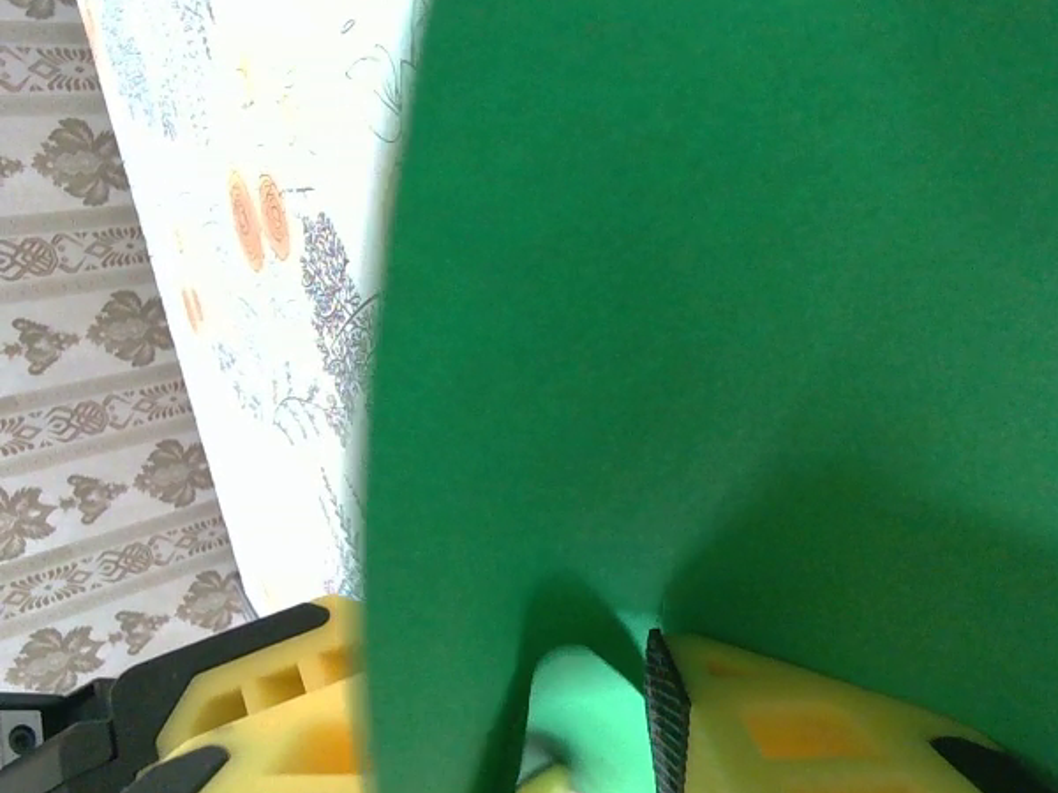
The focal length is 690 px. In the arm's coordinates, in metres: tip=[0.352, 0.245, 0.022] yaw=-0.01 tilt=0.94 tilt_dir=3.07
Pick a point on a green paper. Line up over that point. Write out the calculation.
Green paper: at (753, 349)
Going straight down, the gripper lands at: (613, 645)
Gap right in the image ≈ 0.015 m
Gap up in the image ≈ 0.045 m
Image right, in the arm's axes = (cos(yaw), sin(yaw)) = (cos(-0.01), sin(-0.01)) = (1.000, -0.010)
Image up, in the arm's axes = (-sin(yaw), cos(yaw)) = (0.010, 1.000)
Move = gap right × image right + gap up × image up = 0.015 × (1.000, -0.010) + 0.045 × (0.010, 1.000) = (0.015, 0.045) m
Goal = tip + move = (0.352, 0.245) + (0.015, 0.045) = (0.367, 0.290) m
Length of the move = √(0.015² + 0.045²) = 0.047 m
Lined up before moving (within 0.02 m)? 0.047 ≥ 0.02, so no
